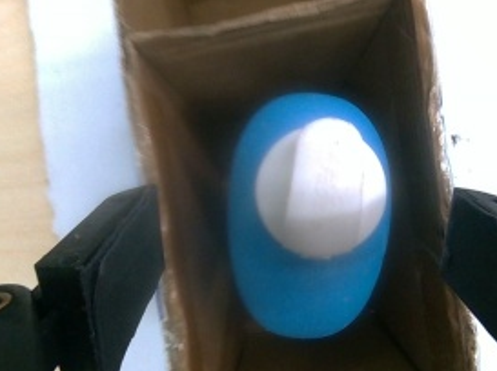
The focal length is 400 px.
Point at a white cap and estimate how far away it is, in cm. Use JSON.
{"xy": [308, 215], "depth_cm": 9.4}
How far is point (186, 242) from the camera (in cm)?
15.2
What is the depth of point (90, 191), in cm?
30.5
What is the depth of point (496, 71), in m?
0.29
